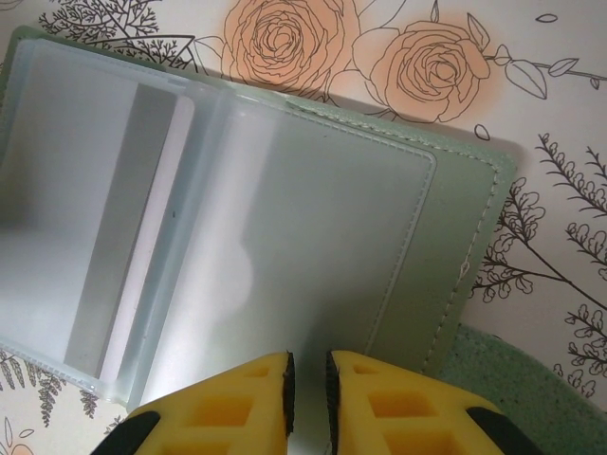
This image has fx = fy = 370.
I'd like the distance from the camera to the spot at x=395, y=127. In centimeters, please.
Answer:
about 9.3 centimeters
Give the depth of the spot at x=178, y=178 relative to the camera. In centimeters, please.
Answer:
about 10.2 centimeters
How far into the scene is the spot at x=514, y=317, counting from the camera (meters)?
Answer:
about 0.089 meters
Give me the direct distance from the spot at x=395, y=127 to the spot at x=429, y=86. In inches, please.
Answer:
about 0.6 inches
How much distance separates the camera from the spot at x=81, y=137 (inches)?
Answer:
about 4.3 inches
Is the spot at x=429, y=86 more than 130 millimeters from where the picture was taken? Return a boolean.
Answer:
false
